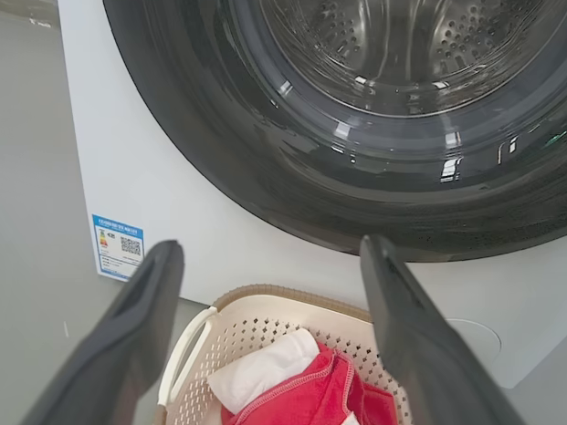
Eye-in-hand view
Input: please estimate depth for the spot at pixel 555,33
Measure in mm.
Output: Approximately 335 mm.
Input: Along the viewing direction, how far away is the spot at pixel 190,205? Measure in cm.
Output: It's roughly 49.9 cm from the lens.
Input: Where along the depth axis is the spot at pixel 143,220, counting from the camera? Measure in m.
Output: Around 0.530 m.
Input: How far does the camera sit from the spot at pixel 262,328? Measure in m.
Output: Somewhere near 0.524 m.
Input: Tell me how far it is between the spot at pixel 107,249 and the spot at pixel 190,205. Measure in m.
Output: ~0.161 m
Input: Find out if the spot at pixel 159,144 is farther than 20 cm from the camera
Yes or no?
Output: yes
